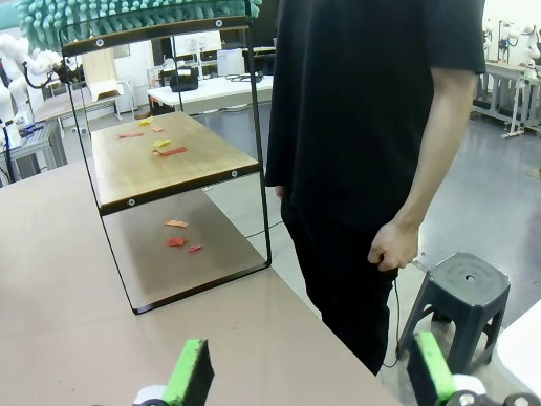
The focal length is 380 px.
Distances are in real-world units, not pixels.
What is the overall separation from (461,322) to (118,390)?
3.375ft

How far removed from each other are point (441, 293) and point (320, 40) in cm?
88.2

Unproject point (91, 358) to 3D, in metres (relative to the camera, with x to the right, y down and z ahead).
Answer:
(-0.224, 0.186, 0.402)

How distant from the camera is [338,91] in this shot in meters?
0.538

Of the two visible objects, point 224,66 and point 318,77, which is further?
point 224,66

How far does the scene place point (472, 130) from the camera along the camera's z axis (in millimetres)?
3795

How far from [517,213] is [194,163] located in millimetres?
2455

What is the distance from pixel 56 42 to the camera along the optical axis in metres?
0.331

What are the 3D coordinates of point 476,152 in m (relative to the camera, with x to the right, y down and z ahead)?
(1.931, -0.506, 3.173)

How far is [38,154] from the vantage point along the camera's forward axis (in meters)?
2.414

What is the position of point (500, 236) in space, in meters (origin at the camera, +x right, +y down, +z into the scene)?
(1.380, 0.181, 1.967)

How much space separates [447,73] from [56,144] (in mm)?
2483

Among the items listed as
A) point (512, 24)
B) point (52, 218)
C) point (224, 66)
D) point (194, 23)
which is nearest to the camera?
point (194, 23)

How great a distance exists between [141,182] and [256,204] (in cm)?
225.5

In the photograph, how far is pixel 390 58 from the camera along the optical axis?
18.95 inches

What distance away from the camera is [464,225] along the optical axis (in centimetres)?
211.2

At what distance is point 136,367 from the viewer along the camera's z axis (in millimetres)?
390

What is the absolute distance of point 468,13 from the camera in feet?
1.323

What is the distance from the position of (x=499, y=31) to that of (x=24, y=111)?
515.2 cm

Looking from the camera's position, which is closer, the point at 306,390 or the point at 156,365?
the point at 306,390

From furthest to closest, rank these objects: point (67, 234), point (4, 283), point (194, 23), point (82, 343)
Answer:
point (67, 234), point (4, 283), point (82, 343), point (194, 23)

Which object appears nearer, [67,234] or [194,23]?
[194,23]

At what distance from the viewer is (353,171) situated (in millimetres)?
582
